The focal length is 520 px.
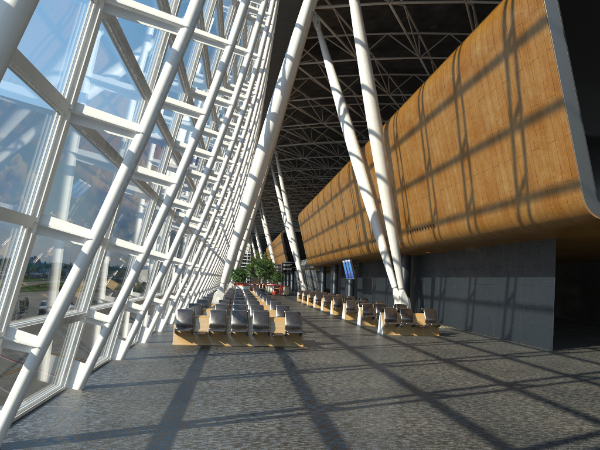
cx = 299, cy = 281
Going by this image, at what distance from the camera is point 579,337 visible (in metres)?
17.8

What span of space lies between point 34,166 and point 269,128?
50.7 feet

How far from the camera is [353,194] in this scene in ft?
89.3

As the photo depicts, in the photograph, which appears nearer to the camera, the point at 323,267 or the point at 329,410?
the point at 329,410

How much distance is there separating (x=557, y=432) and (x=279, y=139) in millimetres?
52964

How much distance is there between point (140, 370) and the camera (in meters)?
9.16

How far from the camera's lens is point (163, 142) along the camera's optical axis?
9.70 meters

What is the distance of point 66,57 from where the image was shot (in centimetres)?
468

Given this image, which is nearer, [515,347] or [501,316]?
[515,347]

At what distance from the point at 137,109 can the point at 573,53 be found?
42.6 ft

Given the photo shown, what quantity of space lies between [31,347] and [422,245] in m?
16.4

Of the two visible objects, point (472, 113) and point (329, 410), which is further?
point (472, 113)

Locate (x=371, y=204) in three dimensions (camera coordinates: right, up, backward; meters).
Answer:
(3.18, 3.41, -22.89)

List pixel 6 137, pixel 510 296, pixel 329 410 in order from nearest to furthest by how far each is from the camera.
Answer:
pixel 6 137
pixel 329 410
pixel 510 296

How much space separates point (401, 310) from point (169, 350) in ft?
26.7

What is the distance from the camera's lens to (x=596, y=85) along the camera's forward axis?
53.9ft

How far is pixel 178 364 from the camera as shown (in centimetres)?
996

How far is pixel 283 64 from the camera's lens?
1905 cm

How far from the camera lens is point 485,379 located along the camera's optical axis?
9344 millimetres

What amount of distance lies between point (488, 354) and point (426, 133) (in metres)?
7.55

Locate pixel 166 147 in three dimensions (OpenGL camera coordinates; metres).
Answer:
(-2.60, 2.61, -10.09)

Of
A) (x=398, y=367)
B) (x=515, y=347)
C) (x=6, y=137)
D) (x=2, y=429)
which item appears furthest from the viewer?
(x=515, y=347)

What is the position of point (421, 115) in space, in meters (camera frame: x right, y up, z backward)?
(3.91, 5.32, -16.61)
